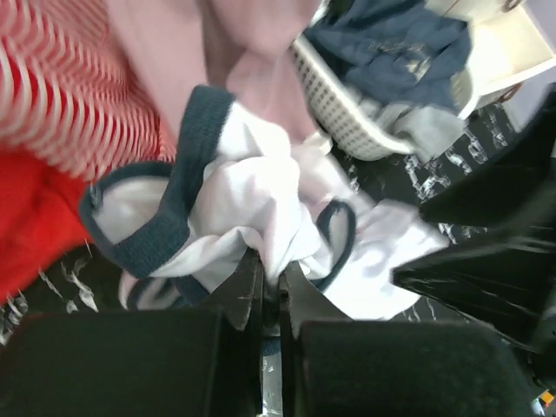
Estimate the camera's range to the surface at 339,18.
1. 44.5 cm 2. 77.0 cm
1. 44.5 cm
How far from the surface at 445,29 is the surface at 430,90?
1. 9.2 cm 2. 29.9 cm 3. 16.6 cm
1. 9.2 cm
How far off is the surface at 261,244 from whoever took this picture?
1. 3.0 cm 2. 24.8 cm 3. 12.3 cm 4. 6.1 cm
3. 12.3 cm
